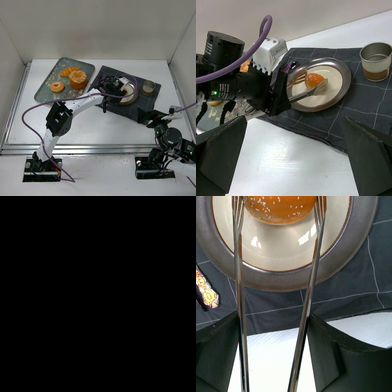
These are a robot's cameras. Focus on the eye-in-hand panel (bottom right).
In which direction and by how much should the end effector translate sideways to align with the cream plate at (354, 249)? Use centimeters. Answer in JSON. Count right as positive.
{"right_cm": 9.1}
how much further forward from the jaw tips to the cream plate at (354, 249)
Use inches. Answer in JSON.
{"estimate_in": 3.0}
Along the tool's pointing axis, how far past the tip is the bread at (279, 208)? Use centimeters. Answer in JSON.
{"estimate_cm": 8.5}
